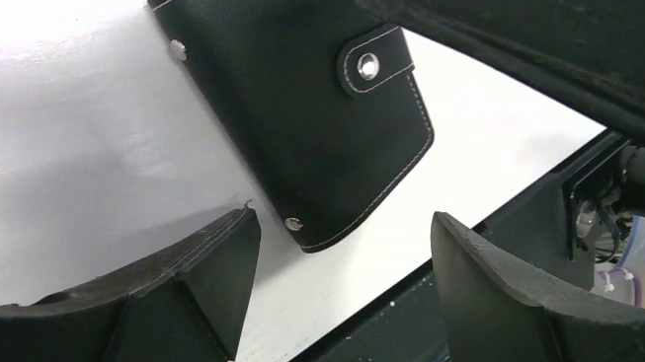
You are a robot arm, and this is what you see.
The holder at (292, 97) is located 4.5 cm from the end effector's fingertips.
